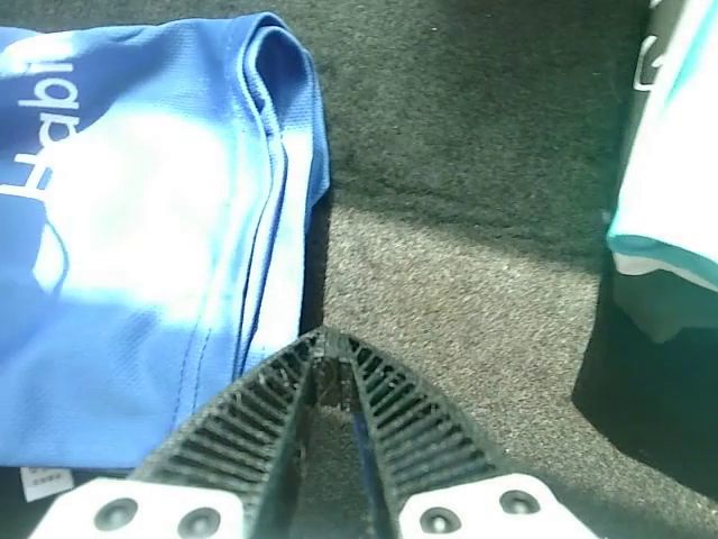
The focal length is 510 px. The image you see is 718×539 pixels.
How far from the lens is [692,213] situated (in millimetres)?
120

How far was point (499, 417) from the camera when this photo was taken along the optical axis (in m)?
0.185

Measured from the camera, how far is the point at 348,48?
223mm

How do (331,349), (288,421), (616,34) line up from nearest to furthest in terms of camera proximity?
1. (288,421)
2. (331,349)
3. (616,34)

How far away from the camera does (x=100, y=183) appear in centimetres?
19.7

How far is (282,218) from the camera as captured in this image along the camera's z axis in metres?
0.184

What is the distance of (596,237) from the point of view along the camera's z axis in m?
0.201

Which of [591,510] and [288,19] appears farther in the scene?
[288,19]

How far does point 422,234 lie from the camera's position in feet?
0.661

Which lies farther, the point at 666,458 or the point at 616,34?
the point at 616,34

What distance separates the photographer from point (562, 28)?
0.738 ft

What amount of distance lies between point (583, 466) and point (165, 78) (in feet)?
0.699

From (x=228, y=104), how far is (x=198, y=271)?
0.066 metres

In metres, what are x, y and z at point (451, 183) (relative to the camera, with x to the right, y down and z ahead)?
(0.040, -0.032, 0.207)

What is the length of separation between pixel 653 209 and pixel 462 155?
9.4 cm

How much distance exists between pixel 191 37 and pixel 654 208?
0.171m

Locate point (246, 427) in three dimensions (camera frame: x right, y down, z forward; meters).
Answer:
(-0.020, 0.030, 0.094)

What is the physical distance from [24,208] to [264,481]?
0.543 feet

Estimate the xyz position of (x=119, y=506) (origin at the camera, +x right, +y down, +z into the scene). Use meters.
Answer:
(-0.034, 0.036, 0.075)

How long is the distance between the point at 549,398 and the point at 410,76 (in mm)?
141

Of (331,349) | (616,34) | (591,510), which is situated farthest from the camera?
(616,34)

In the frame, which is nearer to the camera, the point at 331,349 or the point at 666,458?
the point at 331,349

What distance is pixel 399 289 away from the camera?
196 millimetres
